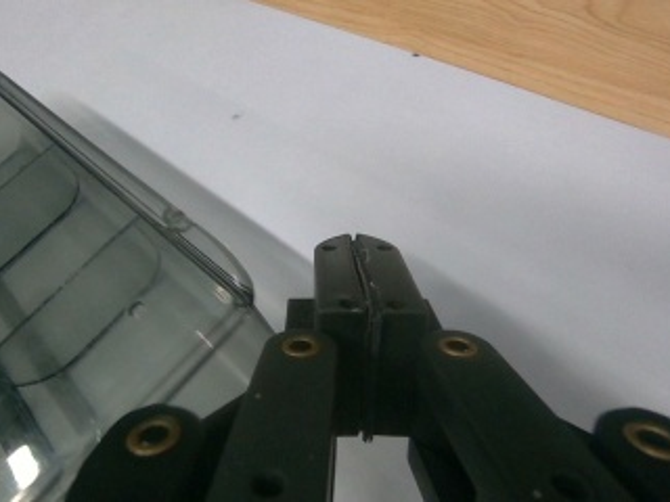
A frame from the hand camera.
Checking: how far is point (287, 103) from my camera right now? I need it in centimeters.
18.7
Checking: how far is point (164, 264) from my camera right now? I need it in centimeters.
15.6
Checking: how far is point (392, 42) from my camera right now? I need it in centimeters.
22.6
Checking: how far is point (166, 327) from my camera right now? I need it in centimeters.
14.3
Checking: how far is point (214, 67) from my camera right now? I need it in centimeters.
21.1
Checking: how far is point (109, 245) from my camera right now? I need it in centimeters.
16.6
